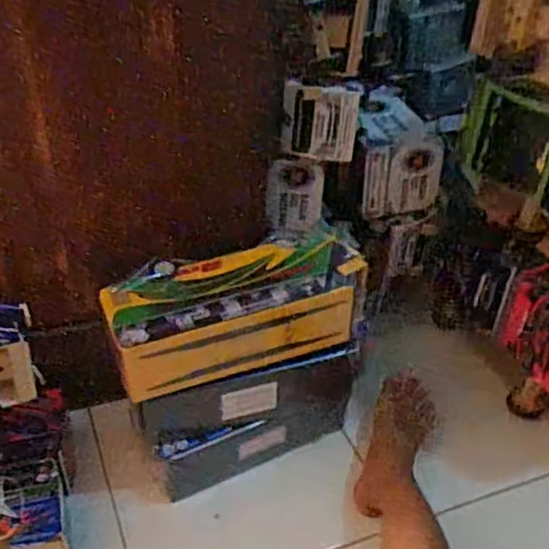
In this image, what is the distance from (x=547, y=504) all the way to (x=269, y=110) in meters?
0.775

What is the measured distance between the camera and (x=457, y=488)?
3.607 feet

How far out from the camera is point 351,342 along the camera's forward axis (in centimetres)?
94.0

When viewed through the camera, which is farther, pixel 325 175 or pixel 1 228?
pixel 325 175

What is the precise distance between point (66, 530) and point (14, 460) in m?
0.122

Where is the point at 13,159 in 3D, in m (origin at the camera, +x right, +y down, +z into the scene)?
(-0.333, -0.146, 0.809)

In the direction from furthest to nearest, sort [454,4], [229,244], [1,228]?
1. [454,4]
2. [229,244]
3. [1,228]

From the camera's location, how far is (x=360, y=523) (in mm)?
924

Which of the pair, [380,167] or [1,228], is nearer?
[1,228]

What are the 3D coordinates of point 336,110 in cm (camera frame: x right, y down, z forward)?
(8.7, -23.6, 95.1)

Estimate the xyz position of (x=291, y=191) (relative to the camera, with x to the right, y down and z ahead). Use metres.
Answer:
(0.026, -0.132, 1.045)

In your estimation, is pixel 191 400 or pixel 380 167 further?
pixel 380 167

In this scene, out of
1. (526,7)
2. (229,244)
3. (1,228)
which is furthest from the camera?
(229,244)

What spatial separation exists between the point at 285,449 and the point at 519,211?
0.544 meters

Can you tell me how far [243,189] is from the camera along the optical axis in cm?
104.6

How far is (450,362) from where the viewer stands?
3.757 ft

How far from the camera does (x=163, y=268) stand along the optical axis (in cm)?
88.8

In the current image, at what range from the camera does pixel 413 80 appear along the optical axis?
5.088 ft

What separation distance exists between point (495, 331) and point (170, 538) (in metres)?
0.620

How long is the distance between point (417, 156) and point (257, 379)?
48.0 cm

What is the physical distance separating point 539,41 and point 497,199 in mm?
258

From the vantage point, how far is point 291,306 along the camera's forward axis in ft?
2.742

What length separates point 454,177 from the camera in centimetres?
113.4
